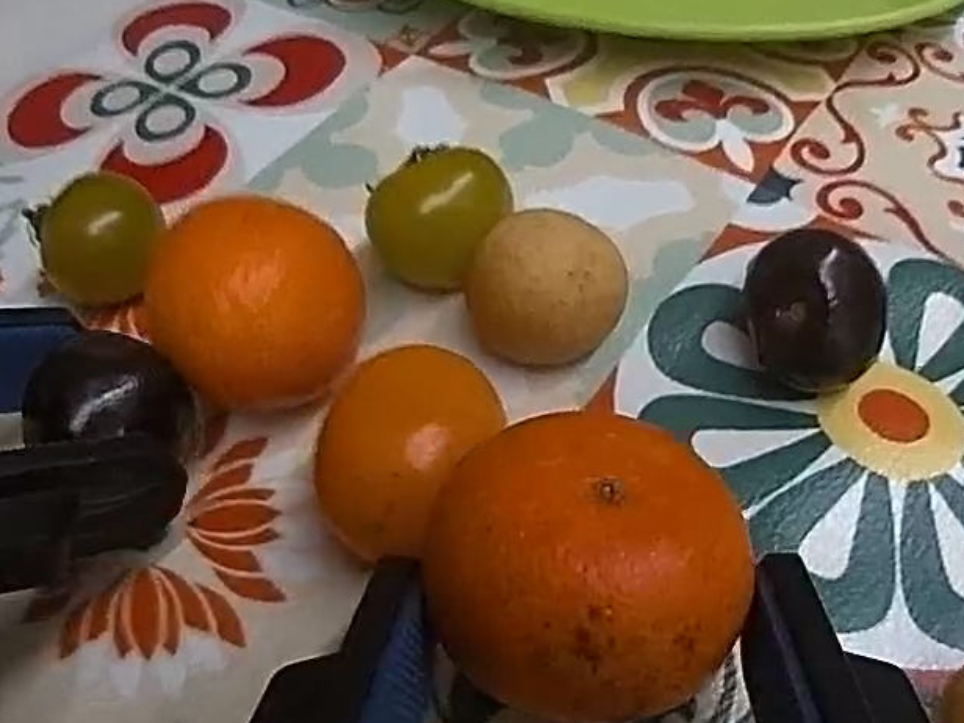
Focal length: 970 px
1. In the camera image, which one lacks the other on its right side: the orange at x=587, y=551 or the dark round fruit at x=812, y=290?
the dark round fruit
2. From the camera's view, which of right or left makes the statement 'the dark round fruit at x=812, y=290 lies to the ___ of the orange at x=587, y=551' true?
right
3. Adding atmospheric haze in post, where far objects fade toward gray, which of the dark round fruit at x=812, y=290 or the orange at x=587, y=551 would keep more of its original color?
the orange
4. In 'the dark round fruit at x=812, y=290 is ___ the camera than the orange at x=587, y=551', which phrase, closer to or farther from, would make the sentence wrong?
closer to
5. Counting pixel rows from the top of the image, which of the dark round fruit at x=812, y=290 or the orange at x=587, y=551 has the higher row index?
the orange
